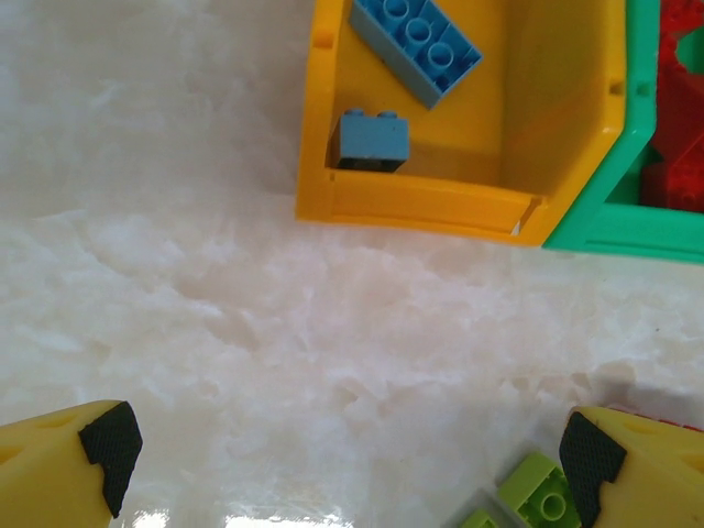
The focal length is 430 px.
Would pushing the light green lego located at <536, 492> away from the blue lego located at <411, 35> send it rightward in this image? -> yes
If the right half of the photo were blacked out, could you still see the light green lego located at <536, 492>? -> no
